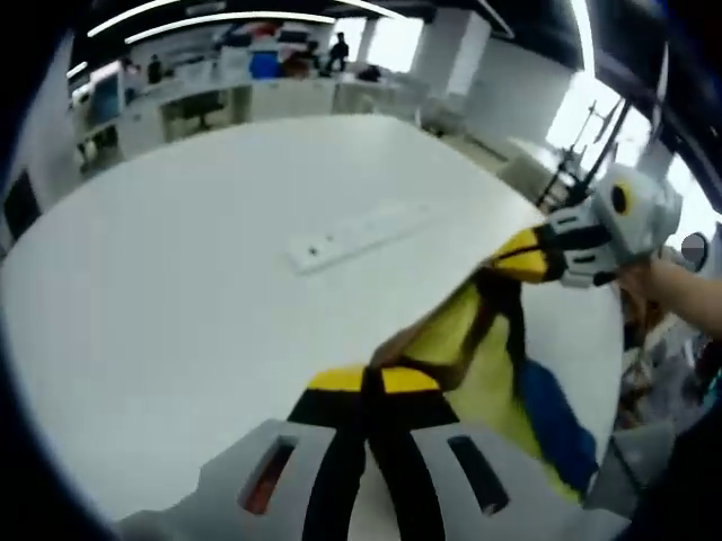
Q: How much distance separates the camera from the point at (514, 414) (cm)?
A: 18.5 centimeters
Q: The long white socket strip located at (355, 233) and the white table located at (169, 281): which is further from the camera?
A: the long white socket strip
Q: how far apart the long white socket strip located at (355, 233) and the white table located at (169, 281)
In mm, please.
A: 268 millimeters
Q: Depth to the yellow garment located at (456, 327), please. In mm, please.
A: 171 millimeters
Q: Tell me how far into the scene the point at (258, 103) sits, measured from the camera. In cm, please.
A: 148.5 centimeters
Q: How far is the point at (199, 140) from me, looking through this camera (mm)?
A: 467 millimeters
